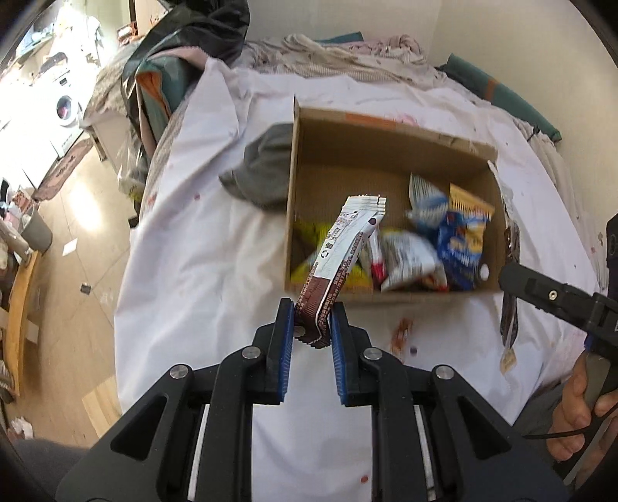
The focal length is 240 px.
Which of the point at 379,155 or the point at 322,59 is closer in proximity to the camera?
the point at 379,155

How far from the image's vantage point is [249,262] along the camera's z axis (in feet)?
0.988

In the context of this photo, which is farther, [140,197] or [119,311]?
[140,197]

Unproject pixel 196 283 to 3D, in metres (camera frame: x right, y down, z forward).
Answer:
(-0.146, 0.045, 0.278)

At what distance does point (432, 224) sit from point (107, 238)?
1.278 m

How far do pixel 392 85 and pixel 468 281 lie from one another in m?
0.790

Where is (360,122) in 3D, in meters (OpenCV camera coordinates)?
(0.054, -0.137, 0.230)

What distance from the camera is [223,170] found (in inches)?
15.35

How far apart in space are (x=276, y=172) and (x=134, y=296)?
27.9 cm

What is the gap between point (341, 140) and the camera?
0.862 ft

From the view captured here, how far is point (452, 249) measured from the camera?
24.7cm

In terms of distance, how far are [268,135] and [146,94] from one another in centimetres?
29.5

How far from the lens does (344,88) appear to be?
0.655 metres

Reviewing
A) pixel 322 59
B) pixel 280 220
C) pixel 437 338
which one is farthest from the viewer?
pixel 322 59

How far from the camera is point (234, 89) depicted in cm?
45.5

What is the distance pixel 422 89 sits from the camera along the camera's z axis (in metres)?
0.710

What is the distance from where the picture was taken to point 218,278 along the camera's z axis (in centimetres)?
28.5

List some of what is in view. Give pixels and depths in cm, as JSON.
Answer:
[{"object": "small orange-brown packet", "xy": [402, 332], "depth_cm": 26.8}, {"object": "cardboard box", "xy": [348, 124], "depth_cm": 23.1}, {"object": "grey cloth", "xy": [263, 170], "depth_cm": 35.2}, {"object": "white sheet", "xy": [201, 239], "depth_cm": 31.1}]
